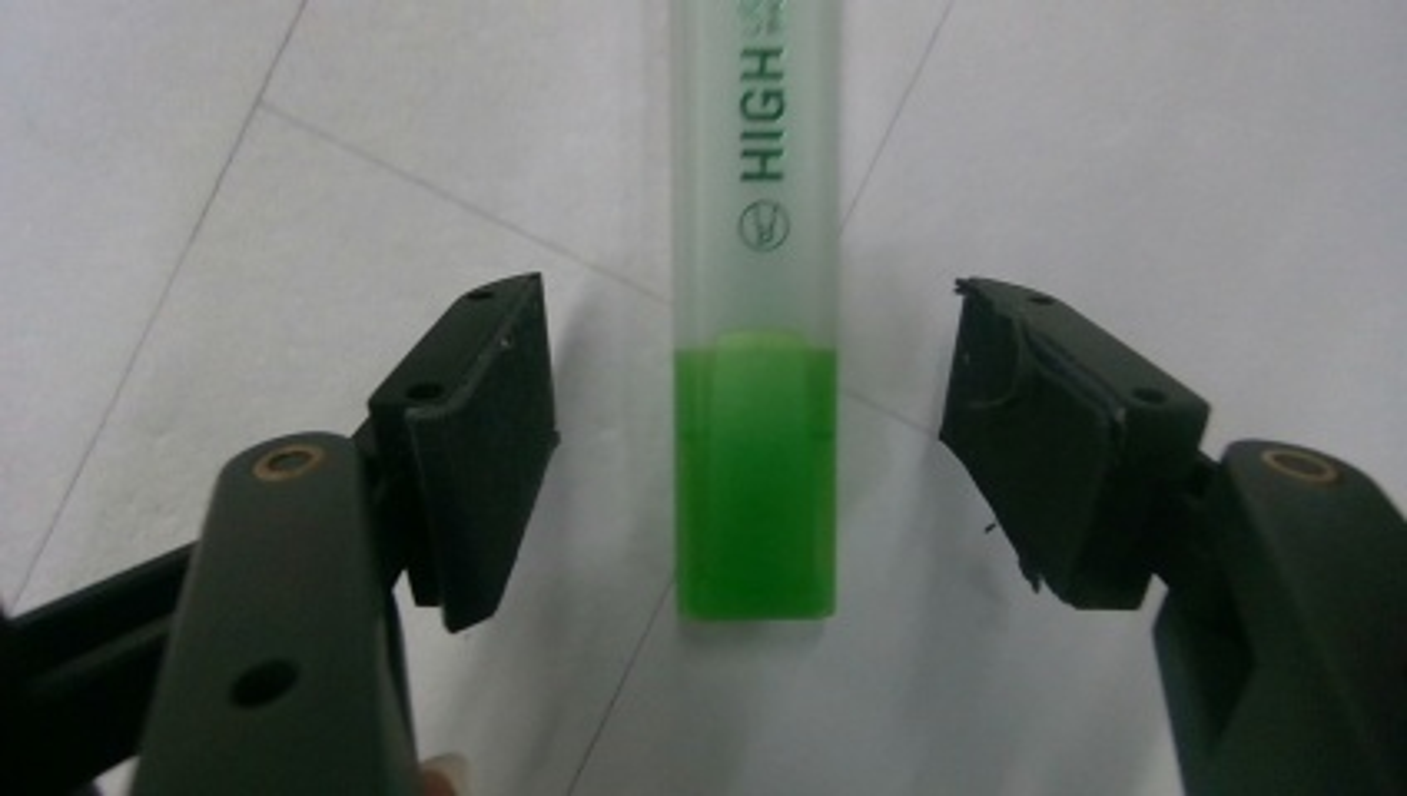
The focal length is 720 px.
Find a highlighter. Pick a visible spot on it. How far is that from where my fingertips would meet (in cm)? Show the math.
Where the fingertips would meet: pixel (735, 367), depth ~ 10.8 cm
Highlighter: pixel (754, 333), depth ~ 10.9 cm
Ahead = object depth - fingertip depth = 10.9 - 10.8 = 0.1 cm
Right of the fingertips ~ 0.3 cm
Down from the fingertips ~ -0.5 cm
Distance = sqrt(ahead**2 + right**2 + down**2) = sqrt(0.1**2 + 0.3**2 + (-0.5)**2) = 0.6 cm
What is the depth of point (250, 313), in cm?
11.5
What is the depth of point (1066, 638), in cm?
11.8
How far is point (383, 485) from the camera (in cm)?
7.5
